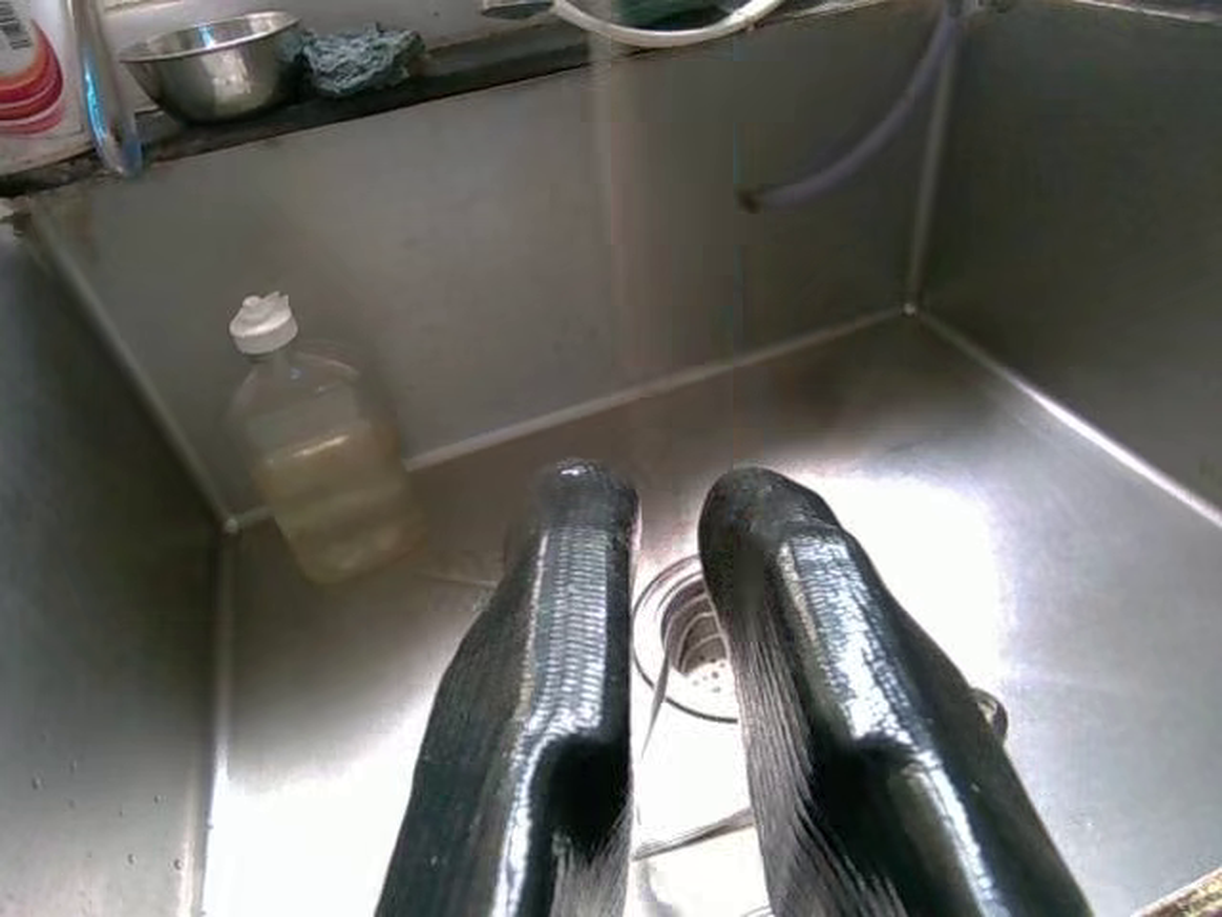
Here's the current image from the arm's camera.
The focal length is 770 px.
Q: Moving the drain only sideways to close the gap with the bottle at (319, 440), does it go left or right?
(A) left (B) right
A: (A) left
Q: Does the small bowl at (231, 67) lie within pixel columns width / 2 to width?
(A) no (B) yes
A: (A) no
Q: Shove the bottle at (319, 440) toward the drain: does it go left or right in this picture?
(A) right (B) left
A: (A) right
